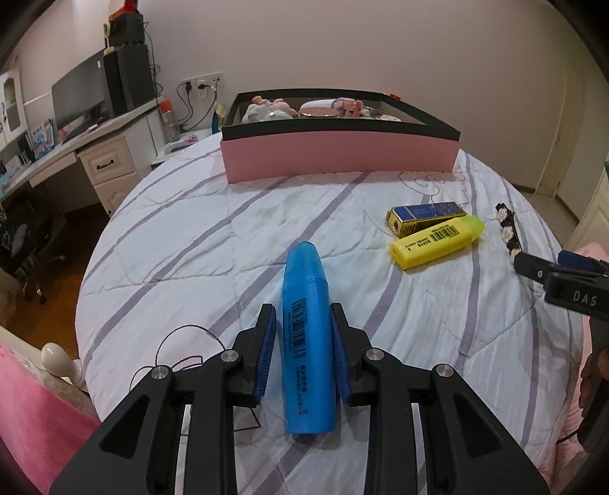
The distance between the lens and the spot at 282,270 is 14.1cm.
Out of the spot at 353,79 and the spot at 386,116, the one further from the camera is the spot at 353,79.
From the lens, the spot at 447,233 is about 14.9cm away.
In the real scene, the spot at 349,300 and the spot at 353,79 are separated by 143.1cm, point to point.
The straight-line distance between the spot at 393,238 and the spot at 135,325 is 18.0cm.
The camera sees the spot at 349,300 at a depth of 12.5cm.
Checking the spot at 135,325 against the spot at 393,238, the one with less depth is the spot at 135,325.
